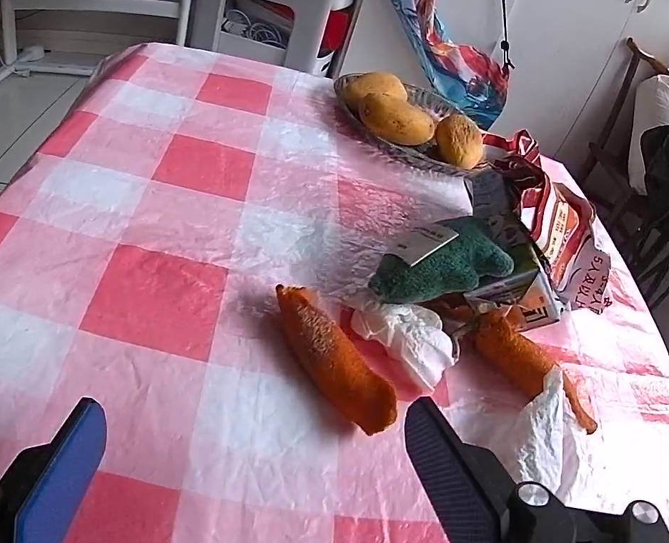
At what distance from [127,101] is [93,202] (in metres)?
0.116

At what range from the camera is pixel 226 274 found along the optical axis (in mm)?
203

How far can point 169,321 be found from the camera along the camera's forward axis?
17.5 cm

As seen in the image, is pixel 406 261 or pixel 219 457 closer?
pixel 219 457

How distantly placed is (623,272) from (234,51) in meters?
1.061

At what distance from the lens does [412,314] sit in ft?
0.687

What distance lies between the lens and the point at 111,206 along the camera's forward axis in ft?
0.676

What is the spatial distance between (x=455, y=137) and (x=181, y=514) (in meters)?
0.337

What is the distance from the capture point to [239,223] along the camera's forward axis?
0.755ft

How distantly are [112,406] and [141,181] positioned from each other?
0.447 feet

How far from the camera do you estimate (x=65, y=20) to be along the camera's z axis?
3.627ft

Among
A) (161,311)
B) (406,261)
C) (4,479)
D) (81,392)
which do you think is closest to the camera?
(4,479)

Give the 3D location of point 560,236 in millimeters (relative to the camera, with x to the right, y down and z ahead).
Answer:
(125, -20, 220)

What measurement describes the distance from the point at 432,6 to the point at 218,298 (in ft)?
3.550

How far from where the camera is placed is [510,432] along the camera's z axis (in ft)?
0.600

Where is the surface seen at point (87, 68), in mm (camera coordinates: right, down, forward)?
(-734, -649, 1103)

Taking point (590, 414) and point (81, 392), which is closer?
point (81, 392)

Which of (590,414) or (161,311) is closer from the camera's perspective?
(161,311)

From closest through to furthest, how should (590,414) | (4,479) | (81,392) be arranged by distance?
(4,479) < (81,392) < (590,414)

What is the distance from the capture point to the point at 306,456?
0.512 ft

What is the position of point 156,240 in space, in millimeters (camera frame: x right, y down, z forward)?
(-87, -16, 202)

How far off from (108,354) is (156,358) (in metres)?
0.020

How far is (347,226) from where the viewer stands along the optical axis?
260 mm
